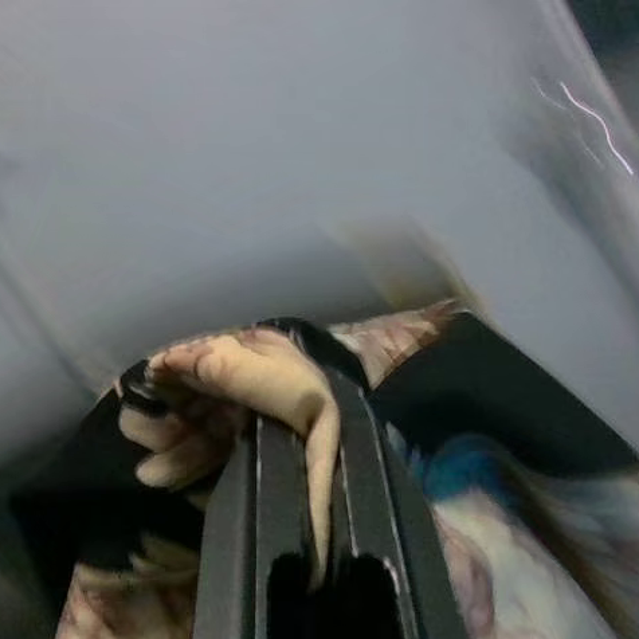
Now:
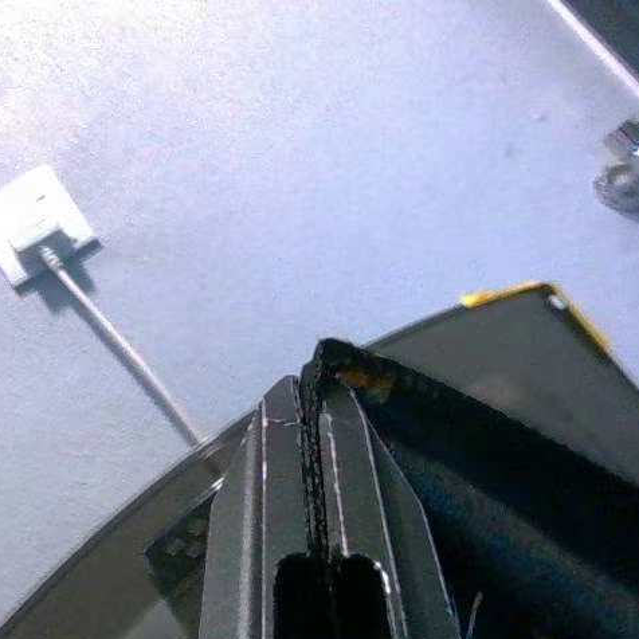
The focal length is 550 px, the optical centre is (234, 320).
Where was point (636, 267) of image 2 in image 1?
[514, 229]
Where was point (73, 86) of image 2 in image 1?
out of view
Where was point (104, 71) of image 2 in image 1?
out of view
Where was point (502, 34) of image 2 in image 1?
out of view
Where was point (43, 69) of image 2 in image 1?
out of view
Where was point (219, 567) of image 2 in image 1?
on the gripper
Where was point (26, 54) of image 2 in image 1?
out of view
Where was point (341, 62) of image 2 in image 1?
out of view
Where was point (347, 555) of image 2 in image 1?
on the gripper
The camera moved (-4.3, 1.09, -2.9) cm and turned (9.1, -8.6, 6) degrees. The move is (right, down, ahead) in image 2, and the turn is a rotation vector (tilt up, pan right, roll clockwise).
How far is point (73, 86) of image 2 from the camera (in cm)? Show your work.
Match in image 1: out of view, so can't triangulate
Estimated depth ≈ 48.8 cm
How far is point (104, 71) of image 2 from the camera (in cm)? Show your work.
Match in image 1: out of view, so can't triangulate
Estimated depth ≈ 49.6 cm
